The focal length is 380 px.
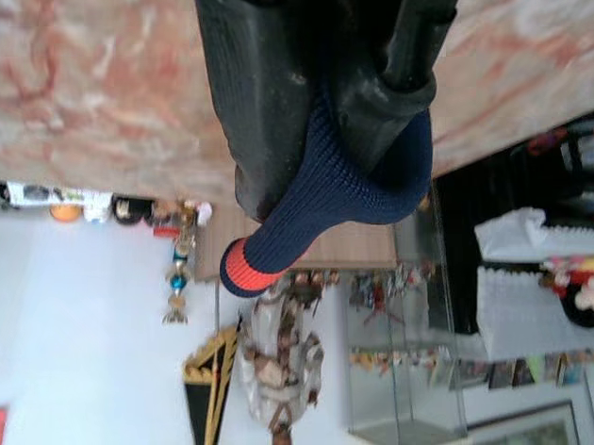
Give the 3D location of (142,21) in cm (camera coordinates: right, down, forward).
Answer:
(-14.3, -18.7, 34.6)

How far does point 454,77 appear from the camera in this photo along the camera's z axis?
1.456 ft

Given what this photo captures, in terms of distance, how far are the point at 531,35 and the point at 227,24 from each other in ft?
1.352

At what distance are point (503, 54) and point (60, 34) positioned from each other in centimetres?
45.4

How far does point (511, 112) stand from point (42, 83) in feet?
2.011

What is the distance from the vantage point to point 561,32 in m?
0.376

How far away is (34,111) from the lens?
1.644 feet

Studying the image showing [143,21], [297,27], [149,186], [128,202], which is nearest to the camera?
[297,27]

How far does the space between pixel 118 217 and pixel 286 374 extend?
85.7 cm

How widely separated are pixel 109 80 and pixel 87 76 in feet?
0.077

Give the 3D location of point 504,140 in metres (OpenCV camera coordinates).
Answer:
(0.352, -0.138, 0.633)

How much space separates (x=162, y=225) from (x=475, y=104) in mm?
1132

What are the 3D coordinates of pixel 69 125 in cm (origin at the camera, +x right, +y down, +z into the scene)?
(-33.2, -14.1, 54.0)

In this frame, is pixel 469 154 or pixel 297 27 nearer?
pixel 297 27

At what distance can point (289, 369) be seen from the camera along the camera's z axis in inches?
55.20

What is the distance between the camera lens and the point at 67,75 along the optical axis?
422mm

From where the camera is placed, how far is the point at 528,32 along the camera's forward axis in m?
0.373

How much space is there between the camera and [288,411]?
55.24 inches

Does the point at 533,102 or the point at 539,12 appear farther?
the point at 533,102

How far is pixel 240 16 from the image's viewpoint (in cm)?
8.2

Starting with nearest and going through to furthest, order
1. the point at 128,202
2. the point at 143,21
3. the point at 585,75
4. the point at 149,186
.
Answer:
the point at 143,21, the point at 585,75, the point at 149,186, the point at 128,202

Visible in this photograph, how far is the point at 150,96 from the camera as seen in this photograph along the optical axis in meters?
0.466
